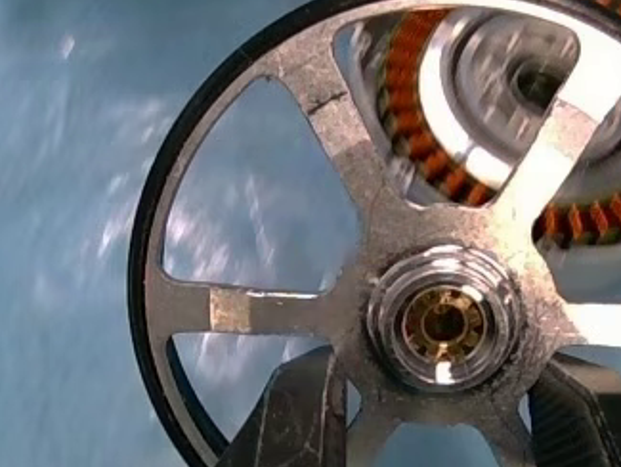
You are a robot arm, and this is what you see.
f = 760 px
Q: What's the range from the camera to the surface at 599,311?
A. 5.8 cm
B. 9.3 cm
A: B. 9.3 cm
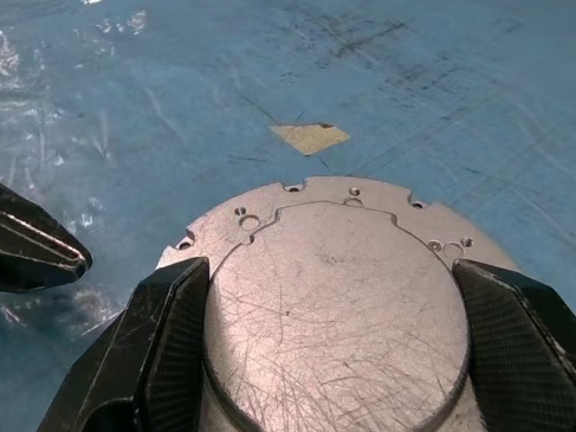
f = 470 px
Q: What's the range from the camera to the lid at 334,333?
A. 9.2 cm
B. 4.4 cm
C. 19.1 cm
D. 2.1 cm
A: A. 9.2 cm
